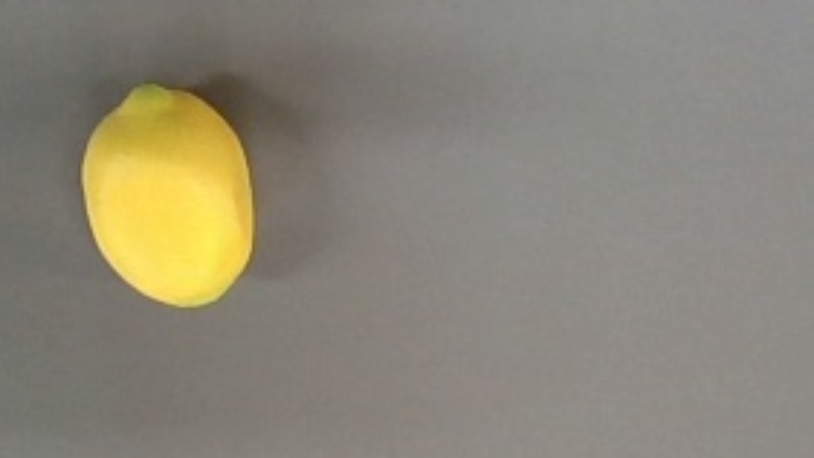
The width of the lemon is 2.4 inches.
The lemon has a depth from the camera of 16.5 inches.
